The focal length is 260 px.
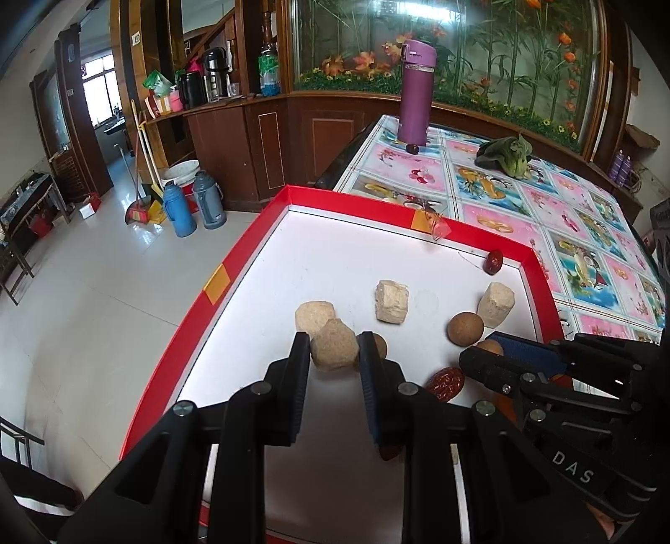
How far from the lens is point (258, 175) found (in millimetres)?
1394

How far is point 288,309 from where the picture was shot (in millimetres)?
175

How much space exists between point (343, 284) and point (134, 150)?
2126 mm

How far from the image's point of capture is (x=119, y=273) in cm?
123.7

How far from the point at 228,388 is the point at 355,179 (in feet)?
0.900

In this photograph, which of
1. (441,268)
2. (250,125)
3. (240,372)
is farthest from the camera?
(250,125)

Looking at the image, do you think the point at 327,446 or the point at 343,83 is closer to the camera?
the point at 327,446

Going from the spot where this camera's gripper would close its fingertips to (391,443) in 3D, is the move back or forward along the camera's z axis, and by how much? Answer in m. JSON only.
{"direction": "back", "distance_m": 0.064}

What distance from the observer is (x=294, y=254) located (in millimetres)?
212

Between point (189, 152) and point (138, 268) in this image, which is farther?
point (189, 152)

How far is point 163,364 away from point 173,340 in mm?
16

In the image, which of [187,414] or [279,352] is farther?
[279,352]

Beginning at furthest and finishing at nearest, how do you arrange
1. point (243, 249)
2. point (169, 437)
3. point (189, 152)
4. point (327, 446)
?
point (189, 152) → point (243, 249) → point (327, 446) → point (169, 437)

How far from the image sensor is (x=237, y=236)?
1424 millimetres

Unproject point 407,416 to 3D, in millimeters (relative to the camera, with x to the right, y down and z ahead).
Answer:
(23, 43, 69)

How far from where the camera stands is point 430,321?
6.82 inches

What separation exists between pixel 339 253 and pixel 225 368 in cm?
12.7

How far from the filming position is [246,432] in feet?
0.189

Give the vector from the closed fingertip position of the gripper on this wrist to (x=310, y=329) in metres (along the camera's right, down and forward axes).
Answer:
(-0.013, -0.002, 0.023)

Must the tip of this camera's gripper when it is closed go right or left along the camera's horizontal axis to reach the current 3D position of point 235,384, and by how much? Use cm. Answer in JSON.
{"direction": "left", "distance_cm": 5.7}

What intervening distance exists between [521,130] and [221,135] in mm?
1625

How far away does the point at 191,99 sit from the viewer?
1049 millimetres

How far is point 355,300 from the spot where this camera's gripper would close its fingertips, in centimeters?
5.8

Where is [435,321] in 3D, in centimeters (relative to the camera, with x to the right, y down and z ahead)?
(7.5, 3.3, 17.3)

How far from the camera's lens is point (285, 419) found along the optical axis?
69 mm

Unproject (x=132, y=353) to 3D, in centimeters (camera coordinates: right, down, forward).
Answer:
(-93.8, 36.3, 89.8)

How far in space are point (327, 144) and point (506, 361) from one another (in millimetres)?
1419
